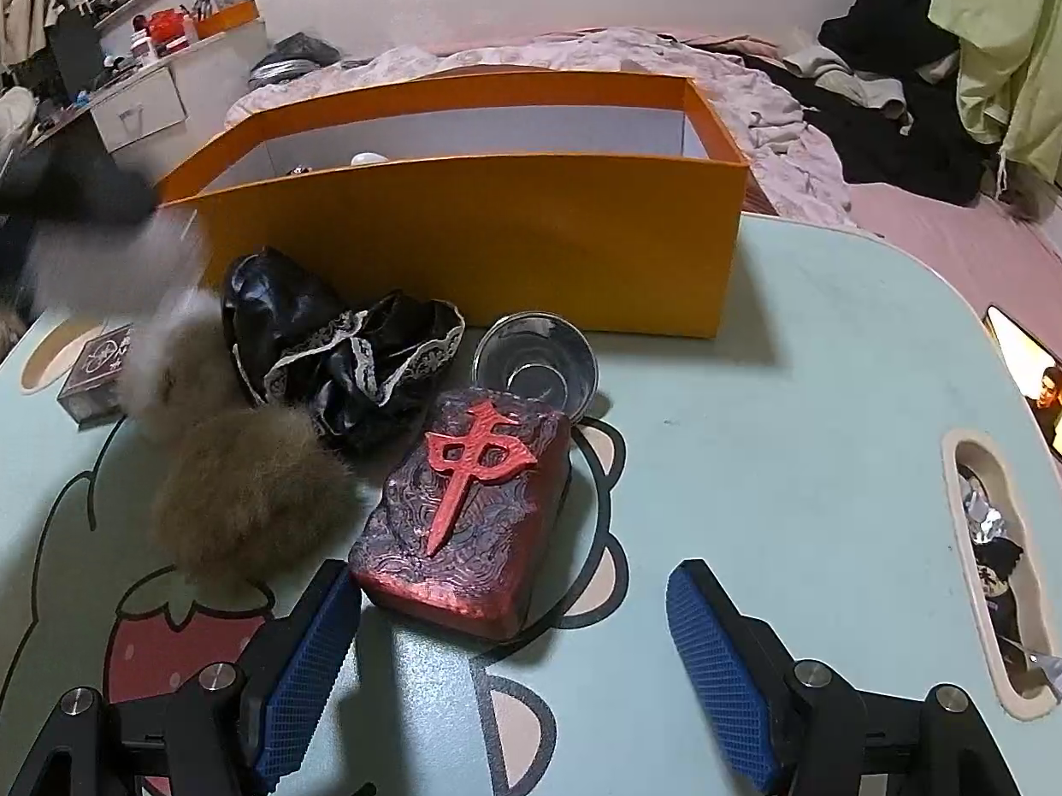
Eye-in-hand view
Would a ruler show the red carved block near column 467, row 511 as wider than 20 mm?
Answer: Yes
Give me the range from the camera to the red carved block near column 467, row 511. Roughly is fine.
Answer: 5 in
